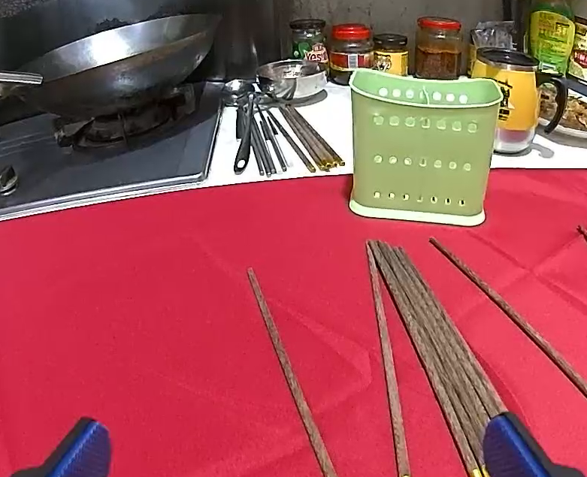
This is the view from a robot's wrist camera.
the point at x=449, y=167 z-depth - 42.1 cm
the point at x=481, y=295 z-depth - 36.8 cm
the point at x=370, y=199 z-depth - 46.4 cm
